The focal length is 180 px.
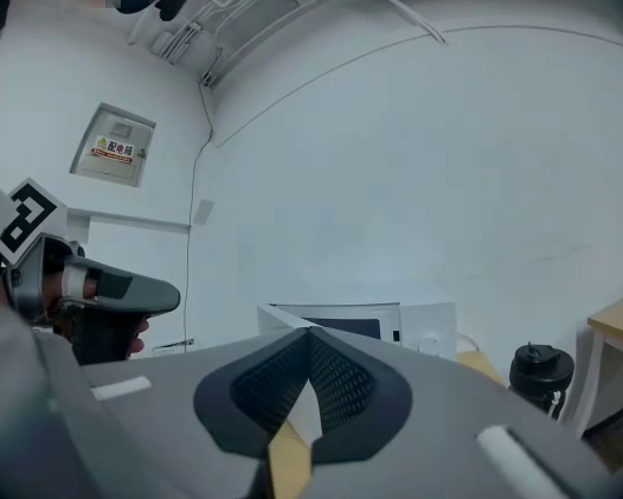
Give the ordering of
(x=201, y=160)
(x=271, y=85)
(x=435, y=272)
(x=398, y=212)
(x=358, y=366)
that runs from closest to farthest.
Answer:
(x=358, y=366), (x=435, y=272), (x=398, y=212), (x=271, y=85), (x=201, y=160)

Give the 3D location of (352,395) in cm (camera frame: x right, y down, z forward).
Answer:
(1.8, 6.5, 6.7)

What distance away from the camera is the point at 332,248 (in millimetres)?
705

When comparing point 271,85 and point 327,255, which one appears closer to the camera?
point 327,255

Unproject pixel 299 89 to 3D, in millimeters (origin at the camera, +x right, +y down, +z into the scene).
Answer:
(-76, -976, 866)

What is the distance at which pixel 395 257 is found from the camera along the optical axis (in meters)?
0.585

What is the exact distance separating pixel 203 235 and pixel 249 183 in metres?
0.573

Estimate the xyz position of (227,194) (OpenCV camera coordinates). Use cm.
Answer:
(-55.9, -36.1, 110.3)

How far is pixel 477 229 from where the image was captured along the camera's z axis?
1.476 ft

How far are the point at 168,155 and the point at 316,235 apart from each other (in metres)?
1.281

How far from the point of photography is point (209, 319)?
1.123m

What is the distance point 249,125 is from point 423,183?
1182 mm

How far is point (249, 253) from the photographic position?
94.5 centimetres

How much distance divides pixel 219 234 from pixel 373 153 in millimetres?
1017

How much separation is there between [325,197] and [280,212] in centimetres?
24.6

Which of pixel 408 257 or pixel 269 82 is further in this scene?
pixel 269 82

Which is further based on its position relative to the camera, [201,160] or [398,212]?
[201,160]

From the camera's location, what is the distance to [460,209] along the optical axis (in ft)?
1.574

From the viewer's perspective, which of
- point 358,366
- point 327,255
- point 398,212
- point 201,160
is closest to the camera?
point 358,366

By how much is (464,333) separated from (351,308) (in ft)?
1.463

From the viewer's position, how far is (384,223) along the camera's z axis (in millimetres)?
609

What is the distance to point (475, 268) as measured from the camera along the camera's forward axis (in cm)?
44.9

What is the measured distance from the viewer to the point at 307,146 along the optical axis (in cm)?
80.0
